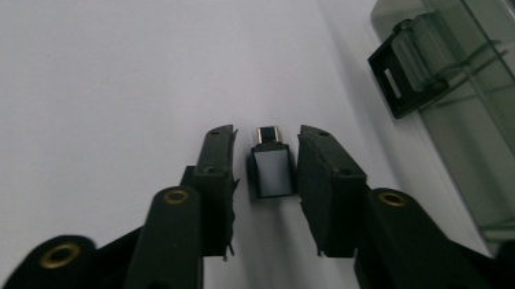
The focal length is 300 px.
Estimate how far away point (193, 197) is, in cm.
6.5
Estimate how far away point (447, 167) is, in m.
0.109
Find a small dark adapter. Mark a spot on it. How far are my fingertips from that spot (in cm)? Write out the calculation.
Where the fingertips would meet: pixel (259, 150), depth ≈ 11.2 cm
Small dark adapter: pixel (271, 169), depth ≈ 10.5 cm
Ahead = object depth - fingertip depth = 10.5 - 11.2 = -0.7 cm
Right of the fingertips ≈ 0.4 cm
Down from the fingertips ≈ 0.6 cm
Distance = √(ahead² + right² + down²) = √((-0.7)² + 0.4² + 0.6²) = 1.0 cm
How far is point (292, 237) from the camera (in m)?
0.103
